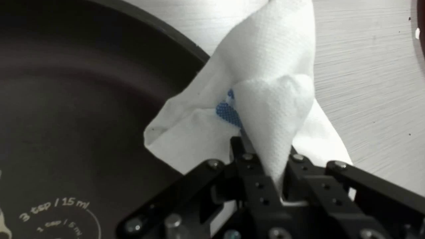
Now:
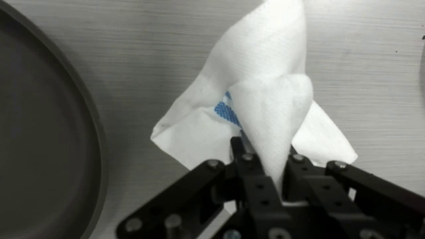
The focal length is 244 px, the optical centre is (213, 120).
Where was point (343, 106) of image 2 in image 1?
[385, 85]
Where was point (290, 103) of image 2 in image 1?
moved
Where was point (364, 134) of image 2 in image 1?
[402, 105]
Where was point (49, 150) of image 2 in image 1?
hidden
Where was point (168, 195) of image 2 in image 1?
on the gripper
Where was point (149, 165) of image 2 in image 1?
hidden
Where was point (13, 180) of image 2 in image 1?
out of view
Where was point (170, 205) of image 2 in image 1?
on the gripper
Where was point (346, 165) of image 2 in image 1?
on the gripper
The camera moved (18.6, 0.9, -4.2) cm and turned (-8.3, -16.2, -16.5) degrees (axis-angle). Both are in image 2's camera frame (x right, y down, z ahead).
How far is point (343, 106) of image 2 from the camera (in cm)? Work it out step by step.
Same point in image 1: (385, 85)
Lens distortion: small
Corrected for the turn = (385, 85) rotated by (8.3, 16.2, 16.5) degrees = (534, 112)
Parallax in x = 534 − 343 = 191 px
Pixels from centre = 534 − 213 = 321 px
Depth = (focal length × move right − pixels from centre × move ahead) ÷ parallax = (244 × 18.6 − 321 × (-4.2)) ÷ 191 = (4538.4 − (-1348.2)) ÷ 191 = 5886.6 ÷ 191 = 30.8 cm
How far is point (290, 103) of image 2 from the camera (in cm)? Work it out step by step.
Same point in image 1: it moved, so can't triangulate
Depth by eye ≈ 13.9 cm
